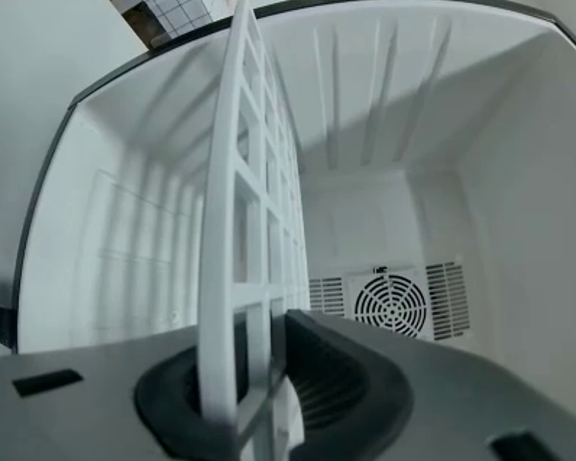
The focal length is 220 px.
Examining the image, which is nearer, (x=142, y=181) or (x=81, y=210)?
(x=81, y=210)

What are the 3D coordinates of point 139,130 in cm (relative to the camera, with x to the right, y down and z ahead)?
(-13.4, -8.8, 16.0)

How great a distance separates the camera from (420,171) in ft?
0.864

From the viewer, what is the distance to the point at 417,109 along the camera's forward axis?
0.545 ft

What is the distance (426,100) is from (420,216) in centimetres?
14.3

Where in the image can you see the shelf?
[243,218]

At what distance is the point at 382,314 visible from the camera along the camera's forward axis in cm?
23.6

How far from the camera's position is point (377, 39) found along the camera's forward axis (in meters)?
0.106

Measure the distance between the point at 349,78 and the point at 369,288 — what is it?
8.48 inches

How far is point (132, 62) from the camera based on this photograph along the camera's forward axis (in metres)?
0.112

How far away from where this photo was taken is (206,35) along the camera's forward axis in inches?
4.00

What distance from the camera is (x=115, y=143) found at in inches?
6.50

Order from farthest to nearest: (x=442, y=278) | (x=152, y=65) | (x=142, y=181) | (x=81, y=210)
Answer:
(x=442, y=278), (x=142, y=181), (x=81, y=210), (x=152, y=65)

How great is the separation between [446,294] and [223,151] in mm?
283

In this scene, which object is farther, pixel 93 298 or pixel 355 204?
pixel 355 204

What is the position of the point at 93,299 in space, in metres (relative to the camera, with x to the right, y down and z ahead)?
(-0.164, 0.064, 0.146)

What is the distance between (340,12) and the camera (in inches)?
3.54

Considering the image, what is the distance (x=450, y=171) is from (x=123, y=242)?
0.390 metres
